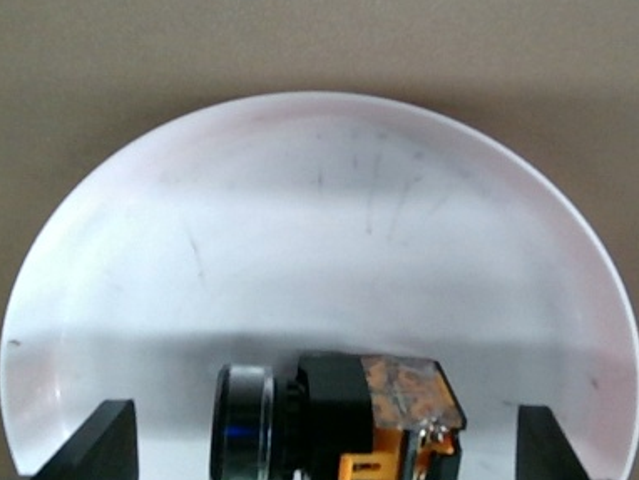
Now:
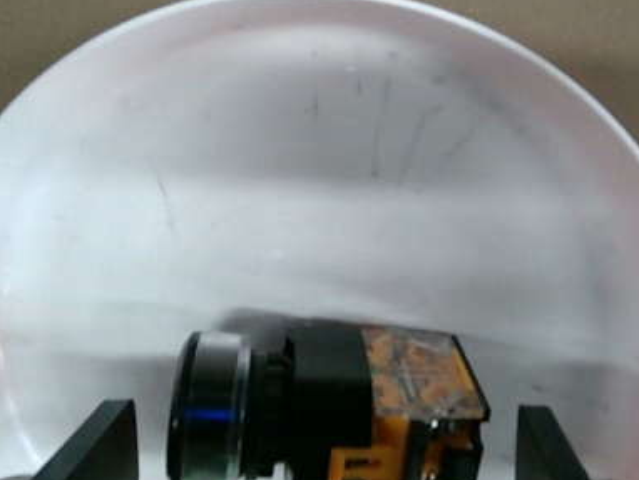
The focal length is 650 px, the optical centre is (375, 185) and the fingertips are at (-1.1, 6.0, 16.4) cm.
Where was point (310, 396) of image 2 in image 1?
[322, 414]
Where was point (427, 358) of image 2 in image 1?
[415, 380]
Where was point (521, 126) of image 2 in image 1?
[486, 191]
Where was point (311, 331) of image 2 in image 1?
[320, 361]
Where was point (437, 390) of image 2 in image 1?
[424, 406]
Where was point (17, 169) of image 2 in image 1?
[76, 236]
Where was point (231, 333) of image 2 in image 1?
[256, 365]
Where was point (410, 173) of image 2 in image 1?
[398, 229]
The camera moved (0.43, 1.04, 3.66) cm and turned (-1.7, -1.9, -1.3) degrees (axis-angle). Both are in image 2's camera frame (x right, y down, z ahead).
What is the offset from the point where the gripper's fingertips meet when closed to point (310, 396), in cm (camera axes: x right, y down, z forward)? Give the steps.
In image 1: (322, 414)
Lens distortion: small
Without the rotation = (322, 414) rotated by (1.7, 1.9, 1.3) degrees = (339, 391)
Disparity in x = 339 − 310 = 29 px
Pixels from centre = 339 − 375 = -36 px
Depth = (focal length × move right − pixels from centre × move ahead) / disparity = (650 × 0.43 − (-36) × 3.66) / 29 = (279.5 − (-131.76)) / 29 = 411.26 / 29 = 14.2 cm
Right of the camera = (x − centre x) × depth / focal length = (310 − 375) × 14.2 / 650 = -1.4 cm
Down from the camera = (y − centre y) × depth / focal length = (396 − 185) × 14.2 / 650 = 4.6 cm
Offset = (right, down, depth) − fingertips = (-1.4, 4.6, 14.2) − (-1.1, 6.0, 16.4) = (-0.3, -1.4, -2.2) cm
If I closed now, would that point be between the fingertips? maybe
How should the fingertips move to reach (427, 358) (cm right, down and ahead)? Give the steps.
In image 1: (415, 380)
Lens distortion: small
Without the rotation = (415, 380) rotated by (1.7, 1.9, 1.3) degrees = (432, 361)
Disparity in x = 432 − 427 = 5 px, too small to triangulate
Depth ≈ 15.4 cm
Right of the camera = (x − centre x) × depth / focal length = (427 − 375) × 15.4 / 650 = 1.2 cm
Down from the camera = (y − centre y) × depth / focal length = (358 − 185) × 15.4 / 650 = 4.1 cm
Offset = (right, down, depth) − fingertips = (1.2, 4.1, 15.4) − (-1.1, 6.0, 16.4) = (2.3, -1.9, -1.0) cm
If I closed now, would that point be between the fingertips? no
